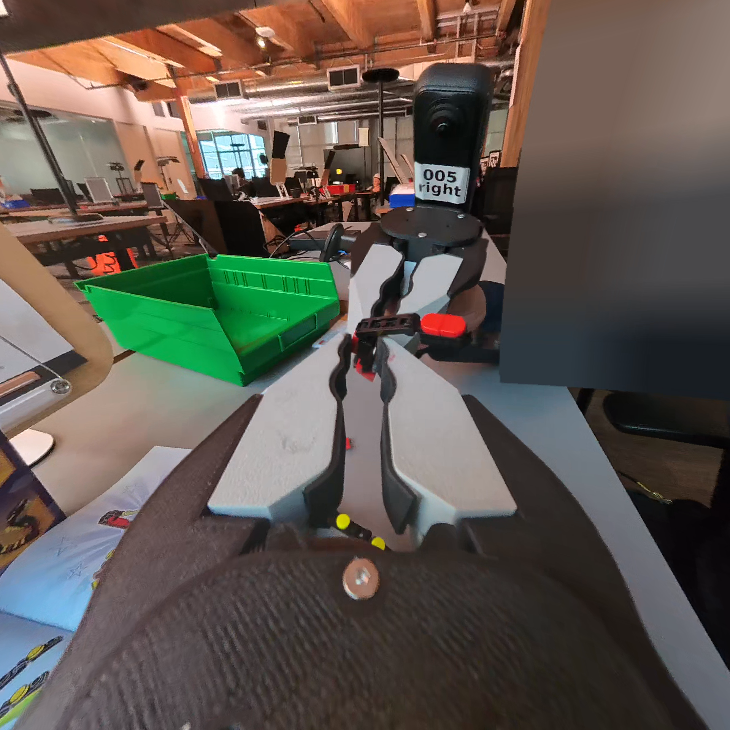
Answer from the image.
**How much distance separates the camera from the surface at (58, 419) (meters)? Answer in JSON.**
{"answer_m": 0.32}

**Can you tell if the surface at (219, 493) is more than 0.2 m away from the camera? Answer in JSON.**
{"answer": false}

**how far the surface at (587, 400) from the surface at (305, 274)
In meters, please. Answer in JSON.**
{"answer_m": 0.69}

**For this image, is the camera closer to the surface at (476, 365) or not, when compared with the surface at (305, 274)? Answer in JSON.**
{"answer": true}

